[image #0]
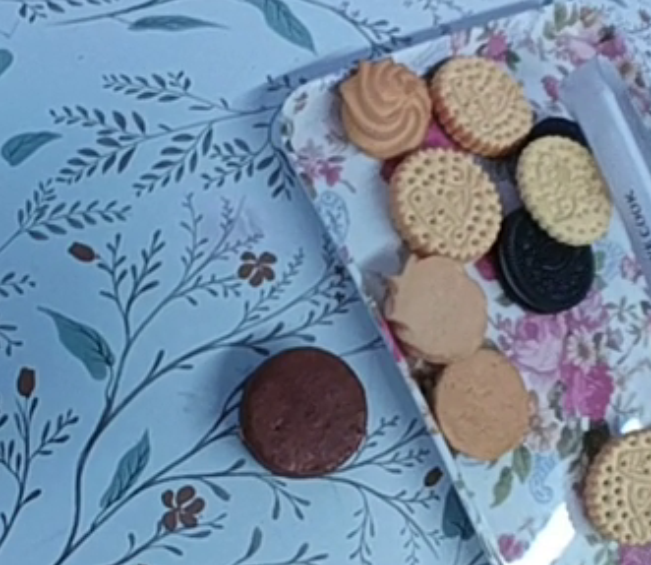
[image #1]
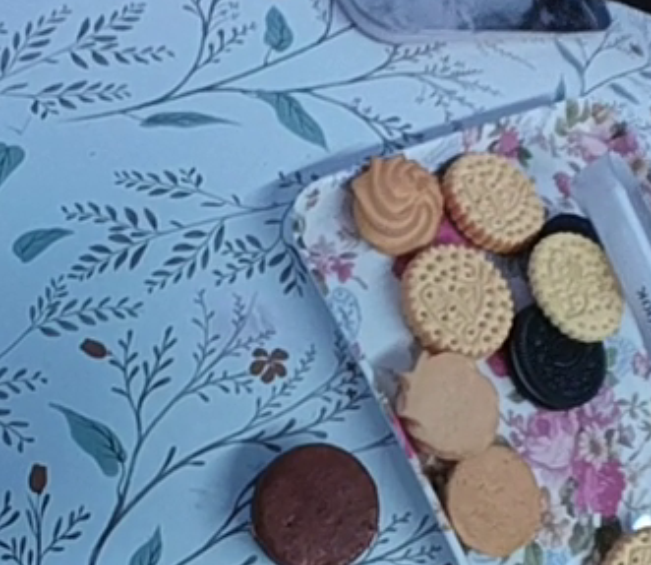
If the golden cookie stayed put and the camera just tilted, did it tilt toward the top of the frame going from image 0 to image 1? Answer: yes
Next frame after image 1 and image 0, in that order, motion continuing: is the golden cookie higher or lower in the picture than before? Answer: higher
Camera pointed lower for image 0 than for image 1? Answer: yes
